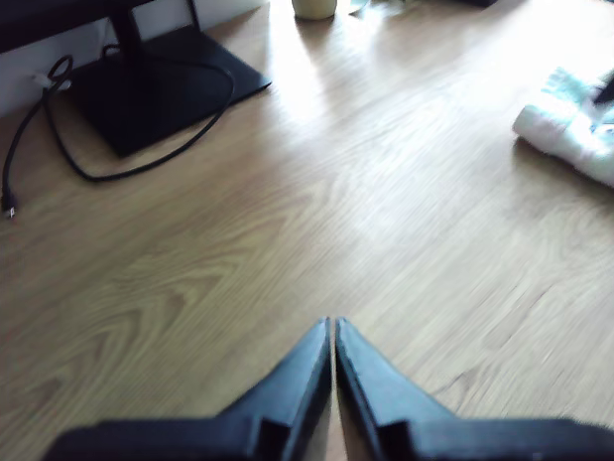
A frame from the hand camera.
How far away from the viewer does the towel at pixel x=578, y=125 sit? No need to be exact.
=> Depth: 39 centimetres.
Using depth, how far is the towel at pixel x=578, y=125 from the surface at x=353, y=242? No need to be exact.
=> It comes to 23 centimetres.
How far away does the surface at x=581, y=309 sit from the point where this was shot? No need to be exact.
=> The surface at x=581, y=309 sits about 31 centimetres away.
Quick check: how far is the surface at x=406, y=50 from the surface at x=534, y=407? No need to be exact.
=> About 42 centimetres apart.
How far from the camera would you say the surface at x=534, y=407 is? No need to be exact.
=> About 27 centimetres.
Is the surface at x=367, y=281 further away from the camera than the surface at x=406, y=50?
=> Nope
